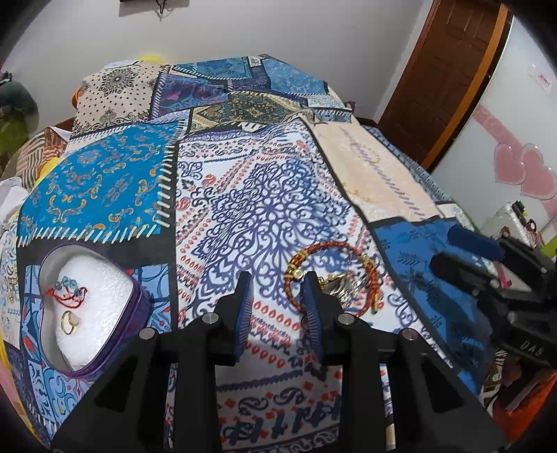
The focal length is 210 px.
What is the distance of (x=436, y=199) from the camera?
0.851 ft

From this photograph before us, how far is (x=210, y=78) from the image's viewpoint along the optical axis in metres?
0.511

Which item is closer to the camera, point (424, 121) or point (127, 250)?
point (127, 250)

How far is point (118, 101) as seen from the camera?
317mm

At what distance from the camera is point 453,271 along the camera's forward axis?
100 millimetres

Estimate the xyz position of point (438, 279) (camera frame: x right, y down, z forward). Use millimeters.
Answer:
(123, 42, 128)

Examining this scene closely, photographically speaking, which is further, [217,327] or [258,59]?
[258,59]

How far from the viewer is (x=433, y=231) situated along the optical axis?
189mm

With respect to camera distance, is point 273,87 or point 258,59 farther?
point 258,59

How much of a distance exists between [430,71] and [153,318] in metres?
2.165

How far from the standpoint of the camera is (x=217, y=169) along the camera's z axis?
0.730ft

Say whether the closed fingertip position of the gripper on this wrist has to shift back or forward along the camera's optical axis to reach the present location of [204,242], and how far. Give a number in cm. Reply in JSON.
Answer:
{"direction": "forward", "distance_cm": 3.8}

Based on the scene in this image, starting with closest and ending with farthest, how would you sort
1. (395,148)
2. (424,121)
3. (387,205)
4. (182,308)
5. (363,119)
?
(182,308) → (387,205) → (395,148) → (424,121) → (363,119)

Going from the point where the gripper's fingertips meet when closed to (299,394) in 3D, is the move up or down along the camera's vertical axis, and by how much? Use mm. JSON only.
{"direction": "down", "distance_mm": 50}

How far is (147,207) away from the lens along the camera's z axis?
17.7cm

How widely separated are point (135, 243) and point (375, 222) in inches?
8.24

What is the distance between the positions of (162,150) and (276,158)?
0.476 feet

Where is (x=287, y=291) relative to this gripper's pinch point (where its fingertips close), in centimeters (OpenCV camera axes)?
(0.5, 0.5, -0.8)

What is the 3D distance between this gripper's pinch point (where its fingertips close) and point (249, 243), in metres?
0.030

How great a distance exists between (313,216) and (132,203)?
172mm

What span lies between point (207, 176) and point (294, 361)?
0.630 feet

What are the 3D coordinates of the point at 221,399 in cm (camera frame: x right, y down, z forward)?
(-2.9, 8.7, 7.7)

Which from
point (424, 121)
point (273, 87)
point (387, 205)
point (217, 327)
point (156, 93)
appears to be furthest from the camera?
point (424, 121)

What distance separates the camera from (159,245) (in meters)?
0.161

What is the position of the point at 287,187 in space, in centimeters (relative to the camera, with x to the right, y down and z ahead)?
(0.7, -2.9, 16.8)

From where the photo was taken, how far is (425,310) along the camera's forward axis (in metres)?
0.113

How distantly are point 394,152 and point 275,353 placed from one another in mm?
355
